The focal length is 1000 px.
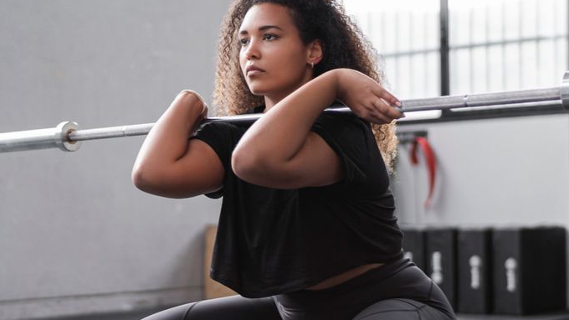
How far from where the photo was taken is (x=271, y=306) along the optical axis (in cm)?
188

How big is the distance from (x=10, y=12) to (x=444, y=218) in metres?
3.28

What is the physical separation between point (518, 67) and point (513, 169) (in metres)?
0.69

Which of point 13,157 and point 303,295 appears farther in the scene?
point 13,157

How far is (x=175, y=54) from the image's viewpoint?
695cm

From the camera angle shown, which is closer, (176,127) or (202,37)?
(176,127)

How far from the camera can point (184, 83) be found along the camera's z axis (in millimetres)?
7027

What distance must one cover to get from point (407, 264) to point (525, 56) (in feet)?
17.3

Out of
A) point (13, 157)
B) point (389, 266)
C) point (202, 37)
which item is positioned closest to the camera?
point (389, 266)

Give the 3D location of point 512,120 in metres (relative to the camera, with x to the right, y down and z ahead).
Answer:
(1.54, -0.27, 6.83)

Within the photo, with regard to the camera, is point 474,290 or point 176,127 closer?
point 176,127

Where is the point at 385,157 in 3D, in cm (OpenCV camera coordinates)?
(20, 0, 205)

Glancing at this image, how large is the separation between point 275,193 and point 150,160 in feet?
0.75

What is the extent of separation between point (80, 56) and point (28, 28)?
0.41m

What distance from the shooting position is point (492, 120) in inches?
271

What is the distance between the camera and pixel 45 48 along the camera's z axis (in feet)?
20.2

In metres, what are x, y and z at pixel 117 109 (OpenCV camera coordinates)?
(-1.09, -0.33, 6.55)

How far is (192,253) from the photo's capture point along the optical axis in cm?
703

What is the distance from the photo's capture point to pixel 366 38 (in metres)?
2.06

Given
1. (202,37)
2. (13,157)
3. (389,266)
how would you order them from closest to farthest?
(389,266)
(13,157)
(202,37)

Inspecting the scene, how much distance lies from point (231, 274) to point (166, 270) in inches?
203

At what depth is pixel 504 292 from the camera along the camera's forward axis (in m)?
6.37

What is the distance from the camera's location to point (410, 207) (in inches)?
288
